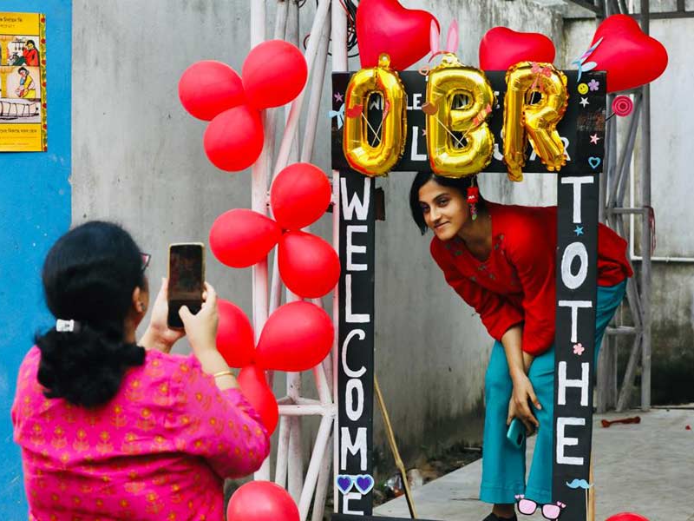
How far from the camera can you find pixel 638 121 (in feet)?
24.7

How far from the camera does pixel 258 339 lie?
3.78 meters

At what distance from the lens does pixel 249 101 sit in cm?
372

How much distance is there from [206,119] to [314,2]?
73.5 inches

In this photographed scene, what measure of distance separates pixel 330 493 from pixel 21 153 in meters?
2.37

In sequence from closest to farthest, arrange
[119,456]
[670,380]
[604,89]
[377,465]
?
[119,456] < [604,89] < [377,465] < [670,380]

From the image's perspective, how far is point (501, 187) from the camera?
780cm

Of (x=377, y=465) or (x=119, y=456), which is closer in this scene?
(x=119, y=456)

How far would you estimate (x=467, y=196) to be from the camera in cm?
378

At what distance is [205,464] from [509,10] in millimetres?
6504

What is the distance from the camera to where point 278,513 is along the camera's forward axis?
346cm

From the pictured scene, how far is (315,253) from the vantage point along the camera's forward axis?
3634 millimetres

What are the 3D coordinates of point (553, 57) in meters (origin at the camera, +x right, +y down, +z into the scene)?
(0.70, -0.69, 3.78)

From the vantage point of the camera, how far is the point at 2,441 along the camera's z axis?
4.12 metres

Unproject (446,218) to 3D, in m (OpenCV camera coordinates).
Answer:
(0.34, -0.14, 3.77)

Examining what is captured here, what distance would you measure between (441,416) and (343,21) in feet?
11.6

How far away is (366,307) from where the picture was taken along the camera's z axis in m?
3.81

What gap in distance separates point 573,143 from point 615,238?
19.7 inches

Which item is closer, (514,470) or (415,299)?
(514,470)

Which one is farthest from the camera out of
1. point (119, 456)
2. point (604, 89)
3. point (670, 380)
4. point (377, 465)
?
point (670, 380)

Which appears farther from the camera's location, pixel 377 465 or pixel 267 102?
pixel 377 465

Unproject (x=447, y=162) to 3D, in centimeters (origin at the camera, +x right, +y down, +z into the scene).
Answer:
(32, -32, 358)

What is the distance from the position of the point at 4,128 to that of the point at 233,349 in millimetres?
1305
